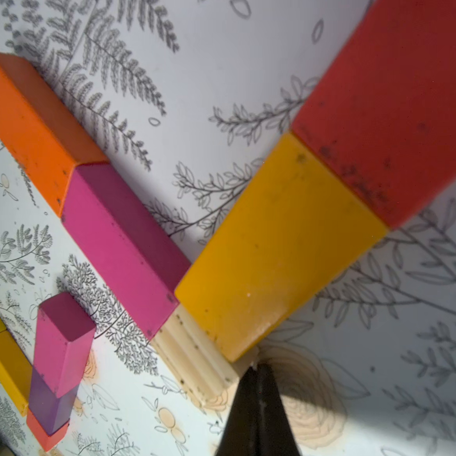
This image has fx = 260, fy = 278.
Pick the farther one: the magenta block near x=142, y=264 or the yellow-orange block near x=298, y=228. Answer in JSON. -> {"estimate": "magenta block"}
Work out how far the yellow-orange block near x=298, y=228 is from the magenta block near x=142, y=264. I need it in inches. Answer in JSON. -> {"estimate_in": 2.2}
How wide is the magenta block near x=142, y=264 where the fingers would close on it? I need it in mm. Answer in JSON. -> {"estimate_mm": 30}
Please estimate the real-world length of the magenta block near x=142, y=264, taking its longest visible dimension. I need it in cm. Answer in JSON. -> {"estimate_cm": 5.9}
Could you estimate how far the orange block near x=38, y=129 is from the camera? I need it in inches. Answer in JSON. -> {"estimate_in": 3.9}
